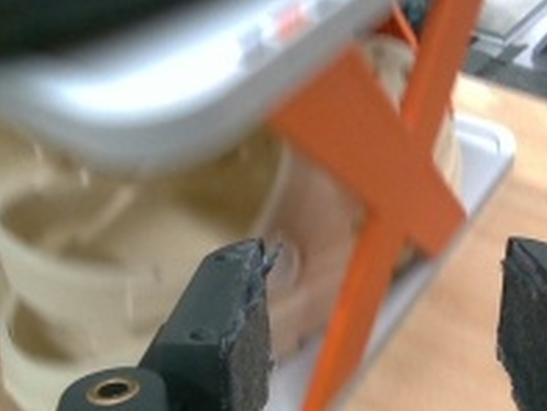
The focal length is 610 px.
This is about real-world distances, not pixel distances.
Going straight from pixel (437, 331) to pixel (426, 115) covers eleven centimetres.
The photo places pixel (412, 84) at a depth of twenty centimetres.
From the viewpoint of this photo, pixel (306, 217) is twenty-three centimetres away.
